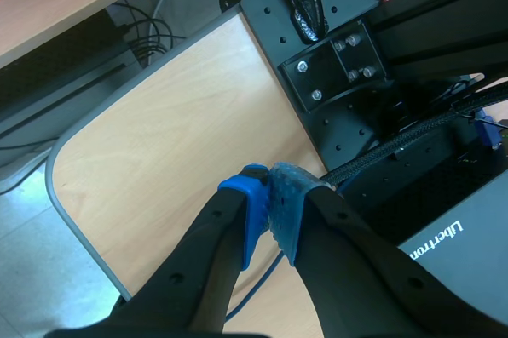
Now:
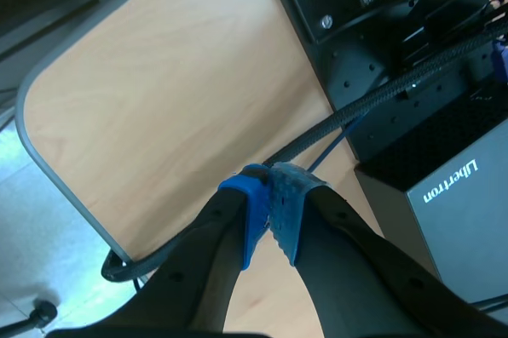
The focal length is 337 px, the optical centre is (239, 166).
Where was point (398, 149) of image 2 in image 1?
[389, 207]
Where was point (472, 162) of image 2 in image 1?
[457, 222]
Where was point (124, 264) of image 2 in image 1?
hidden
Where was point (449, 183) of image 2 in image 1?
[435, 242]
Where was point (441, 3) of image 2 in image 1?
[415, 82]
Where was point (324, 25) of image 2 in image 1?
[314, 98]
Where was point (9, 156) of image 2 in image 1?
[37, 196]
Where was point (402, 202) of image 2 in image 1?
hidden
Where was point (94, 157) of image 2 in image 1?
[109, 210]
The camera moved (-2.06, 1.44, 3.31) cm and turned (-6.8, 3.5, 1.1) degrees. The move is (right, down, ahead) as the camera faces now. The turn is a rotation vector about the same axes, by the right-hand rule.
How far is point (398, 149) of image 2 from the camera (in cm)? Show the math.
Match in image 1: (389, 207)
Lens distortion: small
Corrected for the turn = (389, 207) rotated by (6.8, -3.5, -1.1) degrees = (364, 164)
Shift in x = 364 - 398 = -34 px
Pixels from centre = 364 - 239 = 125 px
Depth = (focal length * move right - pixels from centre * move ahead) / shift = (337 * (-2.06) - 125 * 3.31) / (-34) = (-694.22 - 413.75) / (-34) = -1107.97 / (-34) = 32.6 cm
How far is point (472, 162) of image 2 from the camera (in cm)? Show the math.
Match in image 1: (457, 222)
Lens distortion: small
Corrected for the turn = (457, 222) rotated by (6.8, -3.5, -1.1) degrees = (427, 176)
Shift in x = 427 - 472 = -45 px
Pixels from centre = 427 - 239 = 188 px
Depth = (focal length * move right - pixels from centre * move ahead) / shift = (337 * (-2.06) - 188 * 3.31) / (-45) = (-694.22 - 622.28) / (-45) = -1316.5 / (-45) = 29.3 cm
